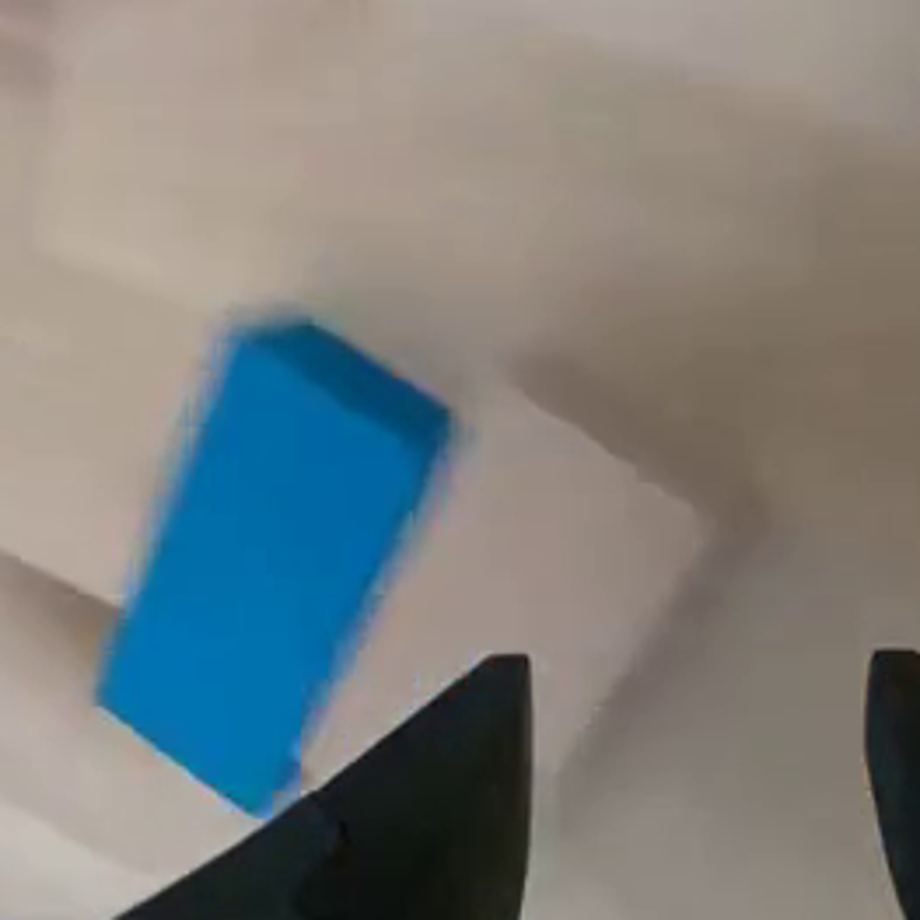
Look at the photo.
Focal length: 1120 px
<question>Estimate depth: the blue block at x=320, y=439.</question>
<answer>~13.5 centimeters</answer>
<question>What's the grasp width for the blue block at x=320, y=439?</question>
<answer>~3.0 centimeters</answer>
